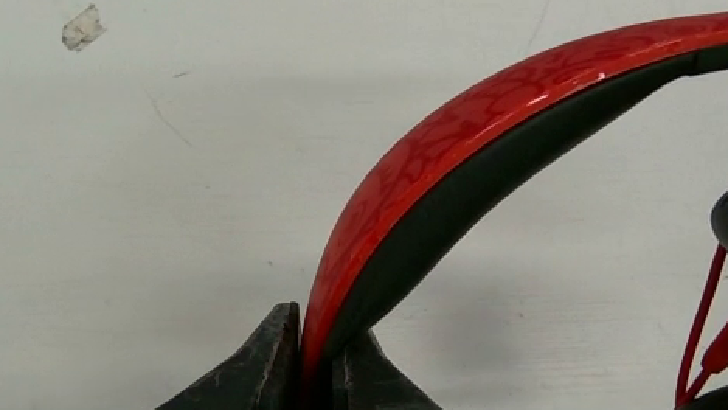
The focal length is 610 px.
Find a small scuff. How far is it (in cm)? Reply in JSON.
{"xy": [83, 30], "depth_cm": 37.5}
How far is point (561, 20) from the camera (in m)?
0.39
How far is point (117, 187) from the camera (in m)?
0.35
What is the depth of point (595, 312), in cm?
34.6
